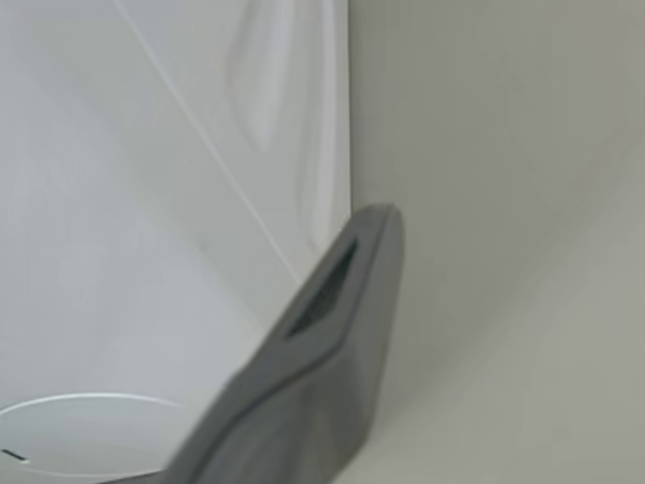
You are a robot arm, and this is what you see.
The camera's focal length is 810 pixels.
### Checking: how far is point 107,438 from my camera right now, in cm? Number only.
47.0

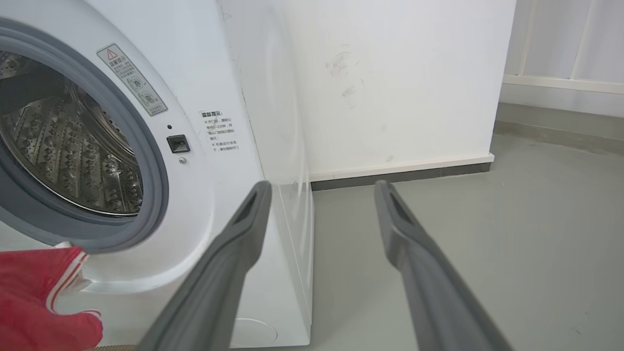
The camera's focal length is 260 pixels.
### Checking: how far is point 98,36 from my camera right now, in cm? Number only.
26.8

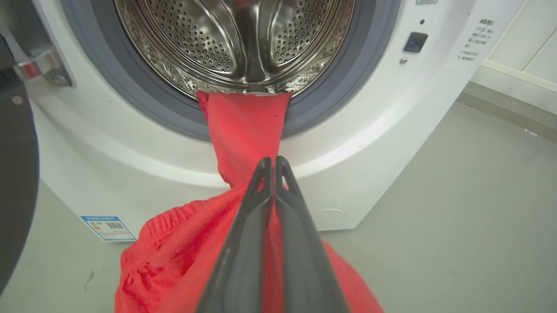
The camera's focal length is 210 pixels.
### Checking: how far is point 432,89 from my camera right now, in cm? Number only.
28.1

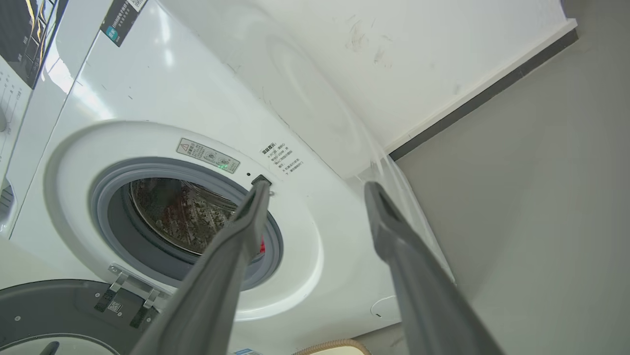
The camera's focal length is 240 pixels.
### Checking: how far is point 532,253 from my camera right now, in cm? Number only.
47.5

